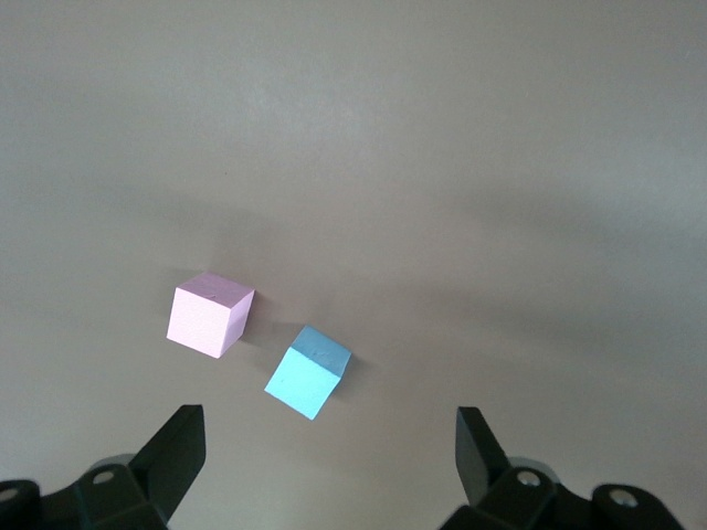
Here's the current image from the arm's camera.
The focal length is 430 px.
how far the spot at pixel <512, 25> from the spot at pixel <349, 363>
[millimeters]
367 millimeters
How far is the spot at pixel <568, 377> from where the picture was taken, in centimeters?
44.4 centimeters
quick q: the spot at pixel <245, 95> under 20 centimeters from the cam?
no
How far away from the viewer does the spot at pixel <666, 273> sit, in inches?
15.8 inches
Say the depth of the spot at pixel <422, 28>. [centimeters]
38.4 centimeters
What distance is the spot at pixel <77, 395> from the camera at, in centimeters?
56.0 centimeters
